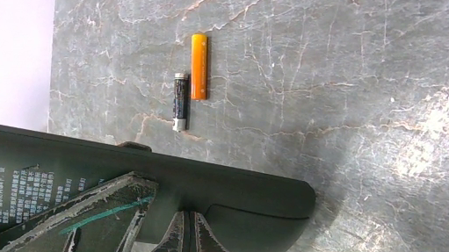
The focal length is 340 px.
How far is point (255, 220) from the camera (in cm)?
16.2
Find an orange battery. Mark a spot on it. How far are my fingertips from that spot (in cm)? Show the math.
Where the fingertips would meet: at (189, 220), depth: about 14.9 cm
Orange battery: at (199, 78), depth: about 23.1 cm
Forward = object depth - fingertip depth = 23.1 - 14.9 = 8.2 cm
Right of the fingertips: about 0.5 cm
Down from the fingertips: about -8.5 cm
Total distance = sqrt(forward^2 + right^2 + down^2) = sqrt(8.2^2 + 0.5^2 + (-8.5)^2) = 11.8 cm
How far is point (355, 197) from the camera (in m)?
0.163
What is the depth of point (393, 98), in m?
0.146
